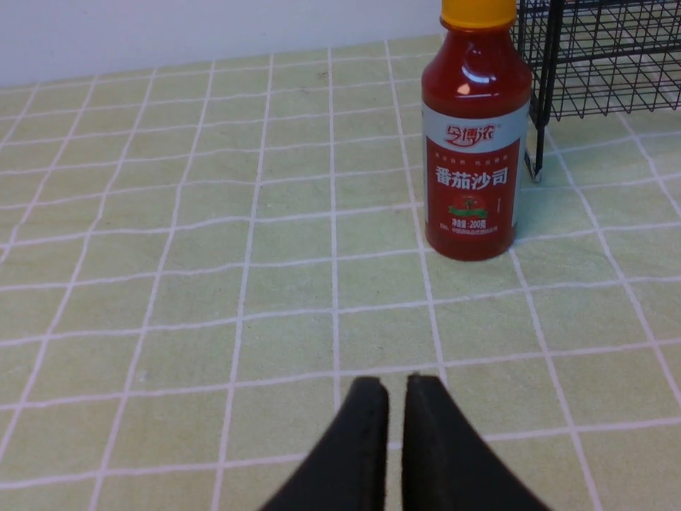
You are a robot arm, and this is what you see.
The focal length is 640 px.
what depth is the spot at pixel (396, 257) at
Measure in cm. 33.8cm
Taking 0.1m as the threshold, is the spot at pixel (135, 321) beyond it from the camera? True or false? true
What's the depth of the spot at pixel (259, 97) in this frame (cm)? 48.6cm
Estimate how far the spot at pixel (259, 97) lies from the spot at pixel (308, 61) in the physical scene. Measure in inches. 2.6in
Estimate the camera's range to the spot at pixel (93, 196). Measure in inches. 16.1in
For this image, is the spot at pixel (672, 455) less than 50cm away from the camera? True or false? true
